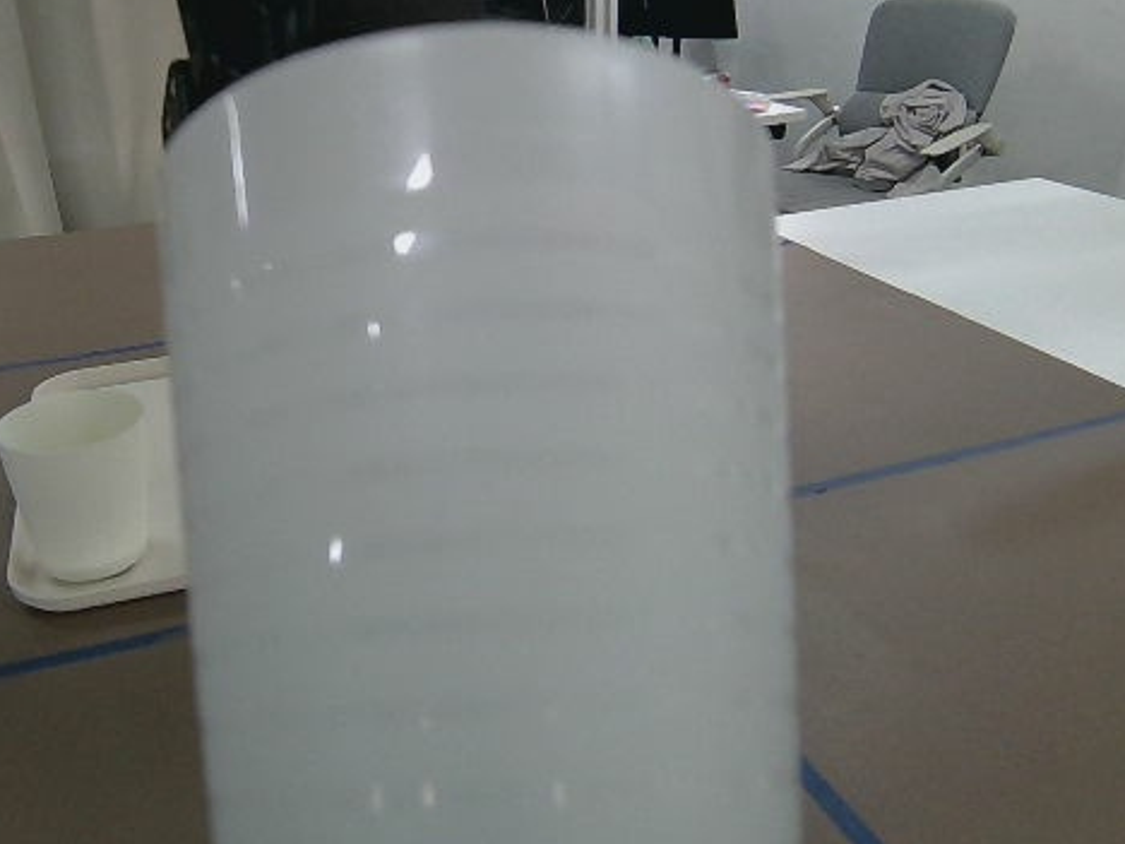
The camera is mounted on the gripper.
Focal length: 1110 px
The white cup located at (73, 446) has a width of 6.5 centimetres.
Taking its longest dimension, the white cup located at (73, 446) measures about 10.3 centimetres.
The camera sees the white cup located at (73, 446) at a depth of 59.8 centimetres.
